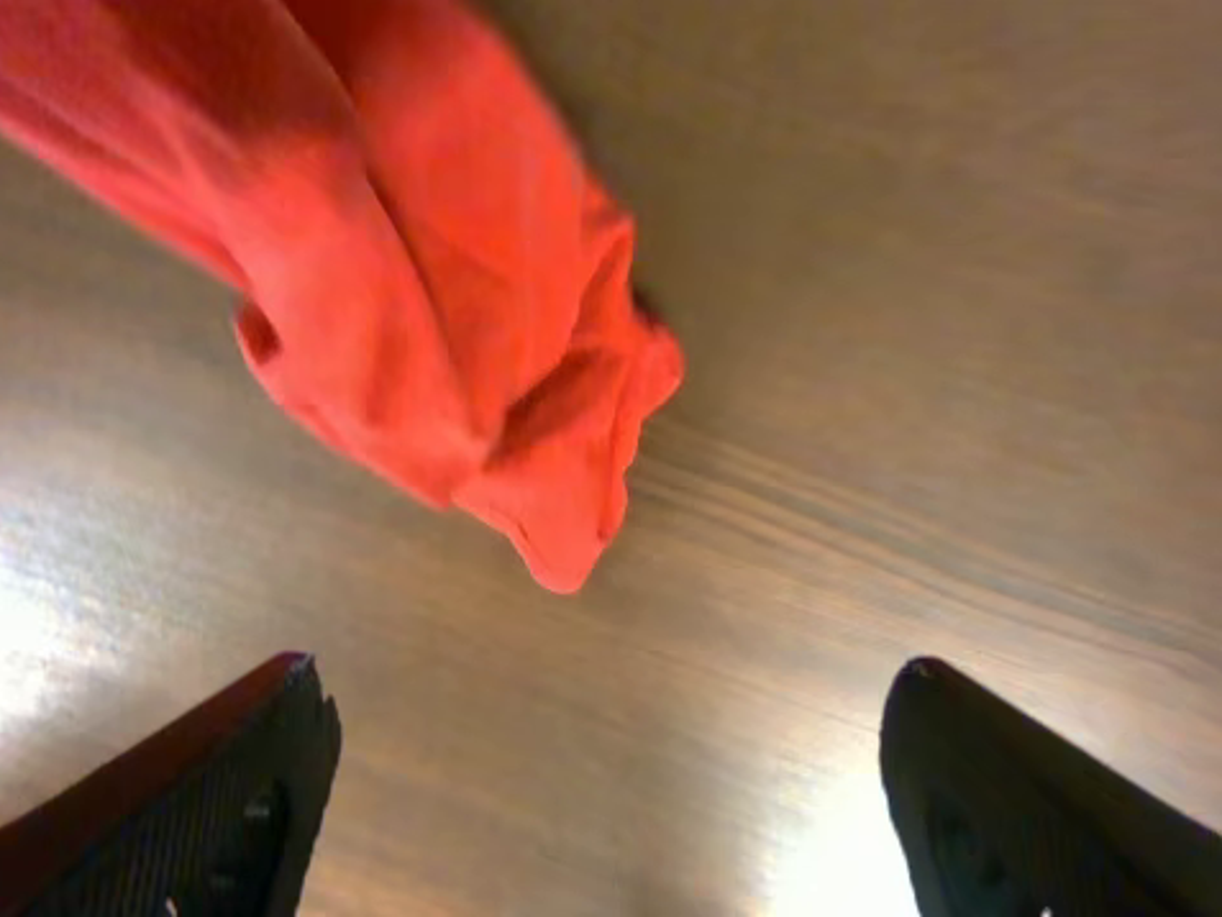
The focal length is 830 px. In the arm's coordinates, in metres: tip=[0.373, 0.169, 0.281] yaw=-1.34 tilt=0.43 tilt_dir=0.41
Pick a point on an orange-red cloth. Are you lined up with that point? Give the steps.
Orange-red cloth: pixel (485, 377)
Going straight down, the gripper lands at: (659, 523)
Offset right in the image ≈ -0.069 m
Offset up in the image ≈ 0.064 m
Image right, in the arm's axes = (cos(yaw), sin(yaw)) = (cos(-1.34), sin(-1.34)) = (0.229, -0.973)
Image up, in the arm's axes = (-sin(yaw), cos(yaw)) = (0.973, 0.229)
Move = offset right × image right + offset up × image up = -0.069 × (0.229, -0.973) + 0.064 × (0.973, 0.229) = (0.046, 0.082) m
New position = tip + move = (0.373, 0.169) + (0.046, 0.082) = (0.419, 0.251) m
Length of the move = √(0.046² + 0.082²) = 0.094 m
Lined up (within 0.02 m)? 0.094 ≥ 0.02, so no
